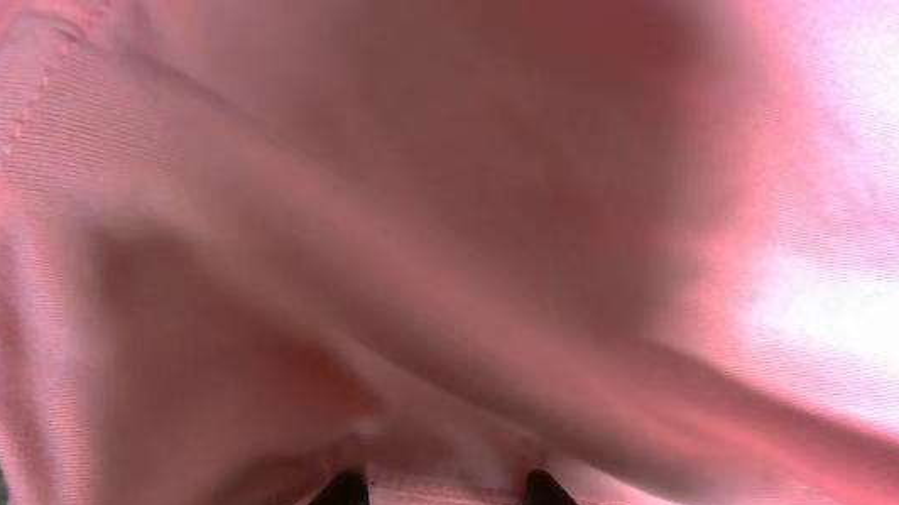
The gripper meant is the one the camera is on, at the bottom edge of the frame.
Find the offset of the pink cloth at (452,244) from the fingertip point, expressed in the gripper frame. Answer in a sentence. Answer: You'd move 0.004 m right, 0.043 m up and 0.010 m forward.
